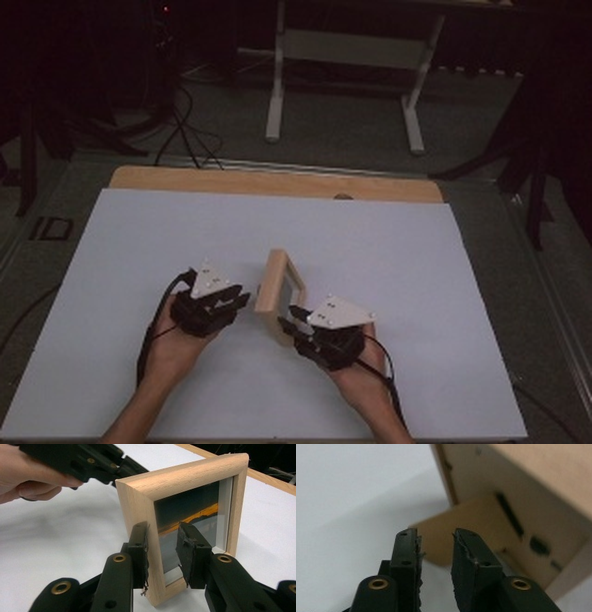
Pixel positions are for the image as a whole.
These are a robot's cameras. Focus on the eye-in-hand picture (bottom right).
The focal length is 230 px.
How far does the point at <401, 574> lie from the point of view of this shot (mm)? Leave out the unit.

61

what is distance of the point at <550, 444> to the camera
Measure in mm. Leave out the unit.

89

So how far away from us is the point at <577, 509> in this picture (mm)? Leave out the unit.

76

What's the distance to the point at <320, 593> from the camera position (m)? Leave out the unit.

0.155

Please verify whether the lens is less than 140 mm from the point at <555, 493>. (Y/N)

Y

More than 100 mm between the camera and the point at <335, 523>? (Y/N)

Y

